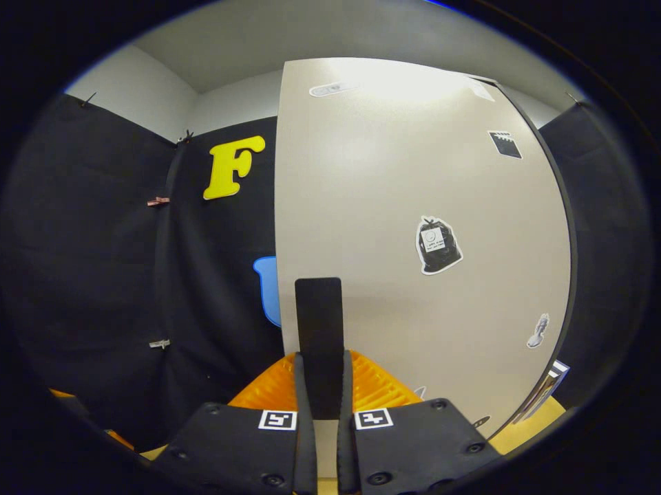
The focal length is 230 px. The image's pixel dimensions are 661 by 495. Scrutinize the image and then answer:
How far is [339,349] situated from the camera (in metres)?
0.121

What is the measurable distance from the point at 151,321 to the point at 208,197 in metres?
0.700

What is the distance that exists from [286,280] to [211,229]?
805mm

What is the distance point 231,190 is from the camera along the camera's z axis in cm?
82.1

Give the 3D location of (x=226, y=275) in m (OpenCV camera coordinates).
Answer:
(-0.411, 0.124, 0.797)

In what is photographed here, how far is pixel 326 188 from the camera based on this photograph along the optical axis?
16.3 centimetres

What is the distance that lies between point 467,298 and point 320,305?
4.56 inches

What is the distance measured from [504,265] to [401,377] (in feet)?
0.445

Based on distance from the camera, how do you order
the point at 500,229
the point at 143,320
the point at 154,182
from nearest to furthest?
1. the point at 500,229
2. the point at 143,320
3. the point at 154,182

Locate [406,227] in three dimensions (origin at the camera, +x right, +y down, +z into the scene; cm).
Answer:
(5.6, -1.7, 15.5)

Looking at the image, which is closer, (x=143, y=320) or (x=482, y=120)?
(x=482, y=120)

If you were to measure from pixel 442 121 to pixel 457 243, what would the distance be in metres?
0.133

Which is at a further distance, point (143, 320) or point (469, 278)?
point (143, 320)

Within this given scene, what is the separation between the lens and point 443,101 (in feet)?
0.526

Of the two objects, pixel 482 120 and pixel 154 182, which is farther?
pixel 154 182

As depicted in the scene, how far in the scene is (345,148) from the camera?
0.165 m

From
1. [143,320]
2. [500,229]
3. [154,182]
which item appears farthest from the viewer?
[154,182]

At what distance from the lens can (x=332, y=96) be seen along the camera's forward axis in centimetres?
17.1

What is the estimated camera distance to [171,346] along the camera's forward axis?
72.7 cm

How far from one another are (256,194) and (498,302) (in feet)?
2.787

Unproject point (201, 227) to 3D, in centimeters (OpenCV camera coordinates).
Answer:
(-54.5, -10.1, 81.9)

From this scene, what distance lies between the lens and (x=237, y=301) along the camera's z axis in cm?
78.4

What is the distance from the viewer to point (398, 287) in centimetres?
15.2
